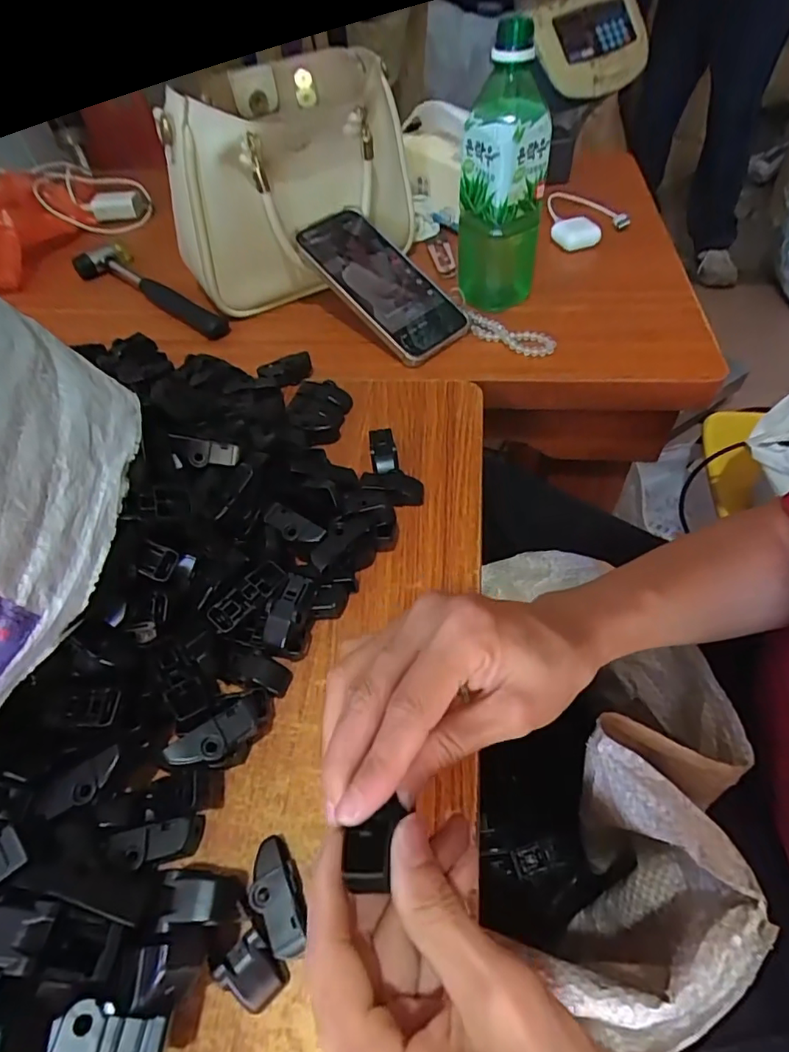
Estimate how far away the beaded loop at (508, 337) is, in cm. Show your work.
Edge pixels: (466, 317), (556, 347)
Real size ≈ 8.6 cm
Apparent size = √((556 - 466)² + (347 - 317)²) = 95 px
Focal length ≈ 540 px
Depth = focal length · real size / apparent size = 540 · 8.6 / 95 = 48.9 cm
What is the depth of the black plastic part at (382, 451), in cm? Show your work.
Edge pixels: (380, 428), (386, 474)
Real size ≈ 3.5 cm
Apparent size = √((386 - 380)² + (474 - 428)²) = 46 px
Depth = focal length · real size / apparent size = 540 · 3.5 / 46 = 41.1 cm
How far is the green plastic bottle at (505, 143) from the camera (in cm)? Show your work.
Edge pixels: (521, 15), (488, 312)
Real size ≈ 25.8 cm
Apparent size = √((521 - 488)² + (312 - 15)²) = 299 px
Depth = focal length · real size / apparent size = 540 · 25.8 / 299 = 46.6 cm
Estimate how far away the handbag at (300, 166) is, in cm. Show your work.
Edge pixels: (265, 62), (310, 296)
Real size ≈ 23.7 cm
Apparent size = √((310 - 265)² + (296 - 62)²) = 238 px
Depth = focal length · real size / apparent size = 540 · 23.7 / 238 = 53.8 cm
